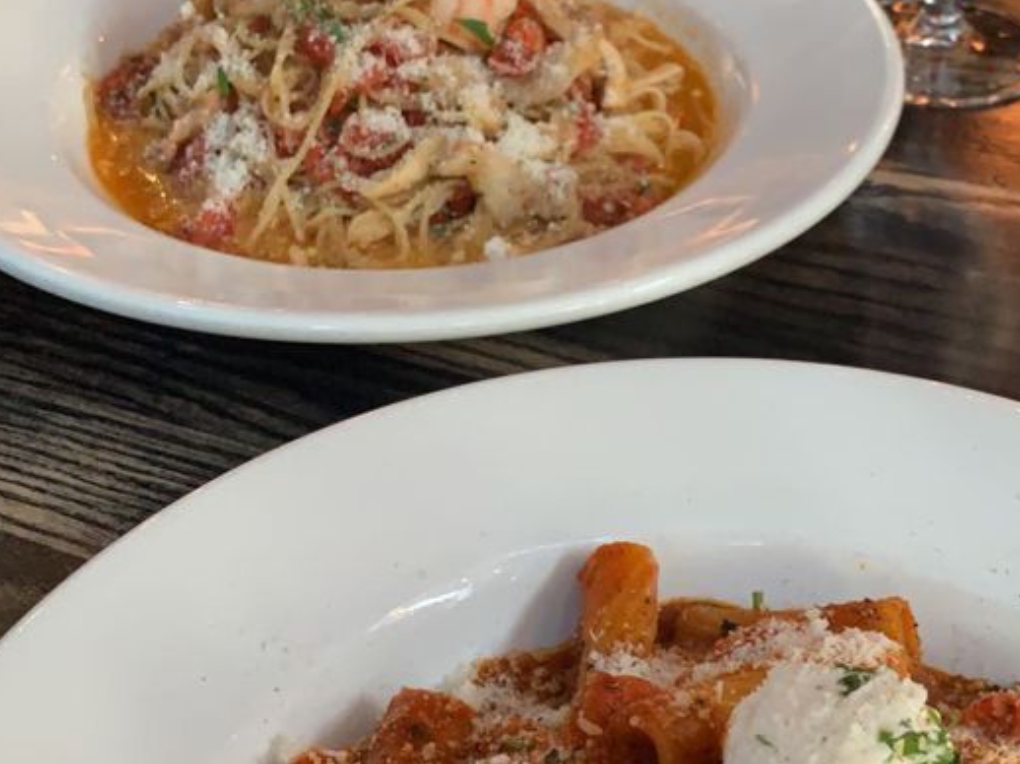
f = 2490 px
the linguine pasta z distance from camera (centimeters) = 66.8
